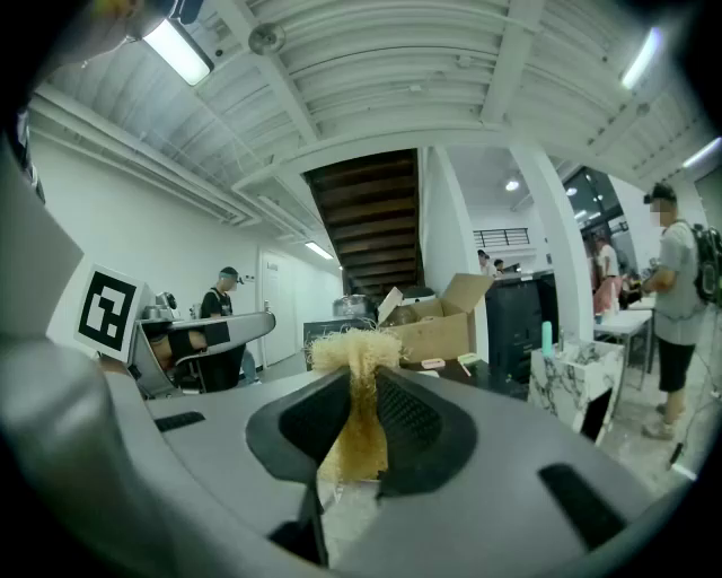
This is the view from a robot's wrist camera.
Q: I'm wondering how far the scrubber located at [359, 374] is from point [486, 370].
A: 89 cm
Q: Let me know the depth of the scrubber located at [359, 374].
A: 11 cm
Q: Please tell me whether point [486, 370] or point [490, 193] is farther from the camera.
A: point [490, 193]
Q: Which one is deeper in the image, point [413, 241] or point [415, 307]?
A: point [413, 241]
